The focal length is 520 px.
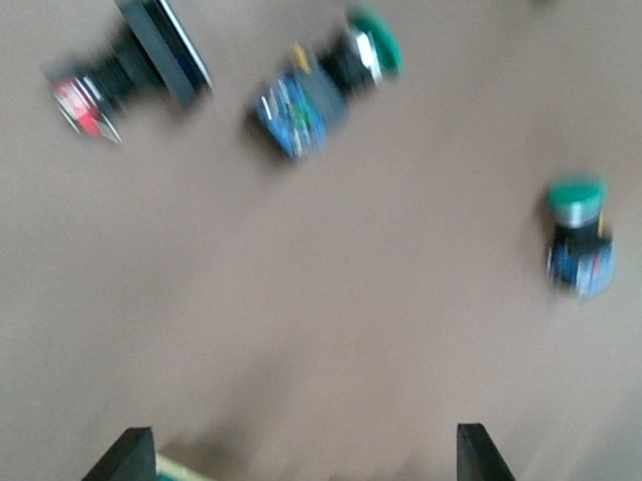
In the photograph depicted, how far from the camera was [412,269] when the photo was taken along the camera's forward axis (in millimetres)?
327

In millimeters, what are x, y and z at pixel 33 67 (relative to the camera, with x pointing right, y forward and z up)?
(-126, 230, 76)

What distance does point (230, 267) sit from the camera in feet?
0.93

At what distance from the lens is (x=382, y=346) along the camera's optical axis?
1.090 ft

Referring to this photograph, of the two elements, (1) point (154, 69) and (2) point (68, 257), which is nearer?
(1) point (154, 69)

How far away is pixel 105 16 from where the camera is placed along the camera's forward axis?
0.771 feet

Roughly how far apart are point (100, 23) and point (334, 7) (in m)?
0.12

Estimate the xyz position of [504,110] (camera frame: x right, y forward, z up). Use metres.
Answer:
(0.117, 0.324, 0.083)

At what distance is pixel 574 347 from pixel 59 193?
0.38 m

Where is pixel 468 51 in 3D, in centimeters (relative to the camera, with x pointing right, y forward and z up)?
(8.9, 30.5, 11.4)

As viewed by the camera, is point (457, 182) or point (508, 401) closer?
point (457, 182)

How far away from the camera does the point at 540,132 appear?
33.9cm

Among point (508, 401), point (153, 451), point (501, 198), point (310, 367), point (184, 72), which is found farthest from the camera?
point (508, 401)

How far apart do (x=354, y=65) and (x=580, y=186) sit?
18.8cm

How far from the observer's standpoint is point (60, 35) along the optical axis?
0.23m

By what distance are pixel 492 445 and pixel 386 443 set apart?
239 millimetres

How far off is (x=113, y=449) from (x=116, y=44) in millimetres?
168

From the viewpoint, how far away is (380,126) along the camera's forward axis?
29.6cm

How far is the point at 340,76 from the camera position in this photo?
253 millimetres

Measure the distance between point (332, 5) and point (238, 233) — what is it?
0.13 meters

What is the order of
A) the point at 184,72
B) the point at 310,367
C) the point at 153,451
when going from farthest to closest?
the point at 310,367, the point at 184,72, the point at 153,451

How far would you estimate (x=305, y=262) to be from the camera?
299 millimetres

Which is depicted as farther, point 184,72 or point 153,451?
point 184,72
